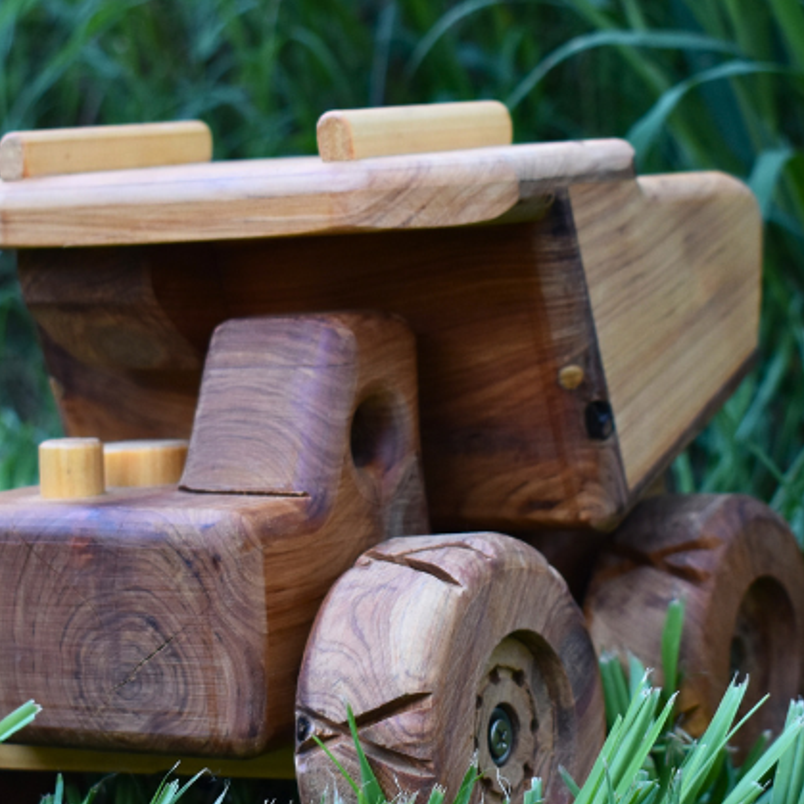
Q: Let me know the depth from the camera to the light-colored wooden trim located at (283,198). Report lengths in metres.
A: ~0.627 meters
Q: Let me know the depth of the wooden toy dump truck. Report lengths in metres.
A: ~0.632 meters
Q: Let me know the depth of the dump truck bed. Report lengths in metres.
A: ~0.660 meters
